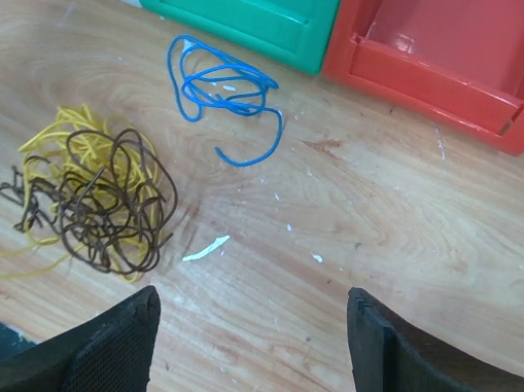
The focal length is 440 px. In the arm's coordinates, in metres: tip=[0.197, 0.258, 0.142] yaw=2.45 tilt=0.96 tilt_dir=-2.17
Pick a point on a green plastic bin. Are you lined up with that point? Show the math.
Green plastic bin: at (280, 26)
Going straight down, the gripper lands at: (290, 292)
Error right in the image ≈ -0.001 m
Error up in the image ≈ 0.149 m
Image right, in the arm's axes = (cos(yaw), sin(yaw)) = (cos(2.45), sin(2.45)) = (-0.770, 0.638)
Image up, in the arm's axes = (-sin(yaw), cos(yaw)) = (-0.638, -0.770)
Move = error right * image right + error up * image up = -0.001 * (-0.770, 0.638) + 0.149 * (-0.638, -0.770) = (-0.094, -0.115) m
Goal = tip + move = (0.197, 0.258) + (-0.094, -0.115) = (0.103, 0.143) m
Length of the move = sqrt((-0.094)^2 + (-0.115)^2) = 0.149 m
Lined up (within 0.02 m)? 0.149 >= 0.02, so no
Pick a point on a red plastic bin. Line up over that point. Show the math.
Red plastic bin: at (483, 62)
Going straight down, the gripper lands at: (290, 292)
Error right in the image ≈ 0.120 m
Error up in the image ≈ 0.141 m
Image right, in the arm's axes = (cos(yaw), sin(yaw)) = (cos(2.45), sin(2.45)) = (-0.770, 0.638)
Image up, in the arm's axes = (-sin(yaw), cos(yaw)) = (-0.638, -0.770)
Move = error right * image right + error up * image up = 0.120 * (-0.770, 0.638) + 0.141 * (-0.638, -0.770) = (-0.182, -0.032) m
Goal = tip + move = (0.197, 0.258) + (-0.182, -0.032) = (0.015, 0.226) m
Length of the move = sqrt((-0.182)^2 + (-0.032)^2) = 0.185 m
Lined up before the move (within 0.02 m)? 0.185 >= 0.02, so no
